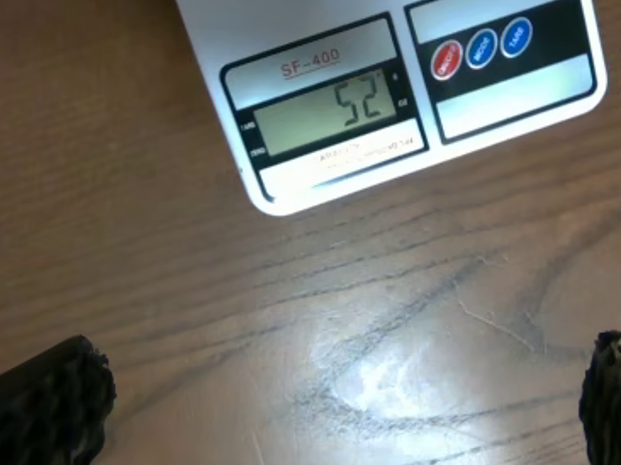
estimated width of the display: 1.9 centimeters
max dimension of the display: 5.1 centimeters
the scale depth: 20.5 centimeters
